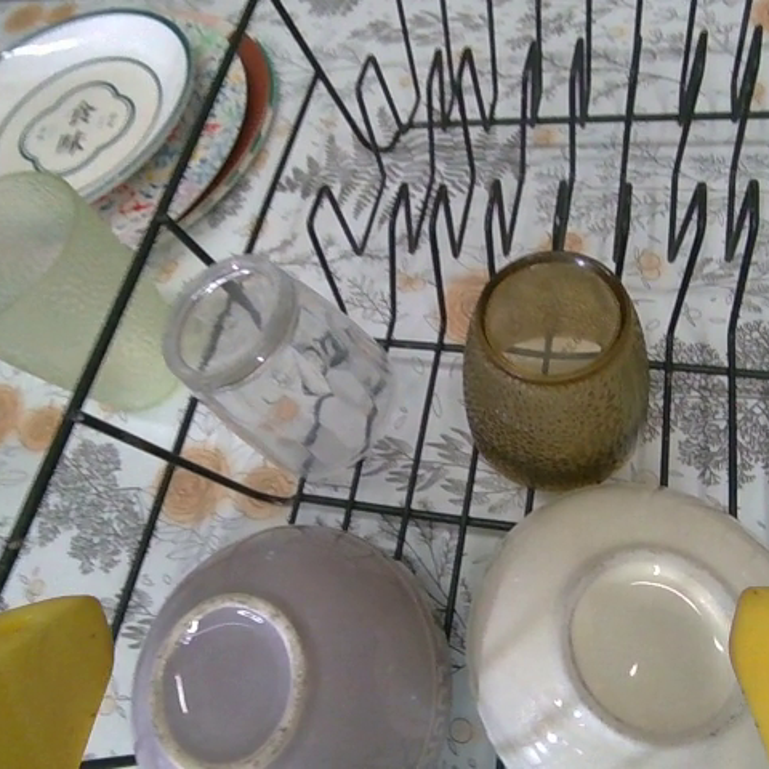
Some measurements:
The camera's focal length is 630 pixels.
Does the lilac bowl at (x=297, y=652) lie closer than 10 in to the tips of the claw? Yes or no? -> Yes.
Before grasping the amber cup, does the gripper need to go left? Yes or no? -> No.
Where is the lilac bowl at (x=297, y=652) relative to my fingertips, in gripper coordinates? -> 1.4 in left, 3.1 in down, 2.5 in forward.
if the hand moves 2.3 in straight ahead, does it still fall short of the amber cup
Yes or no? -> Yes.
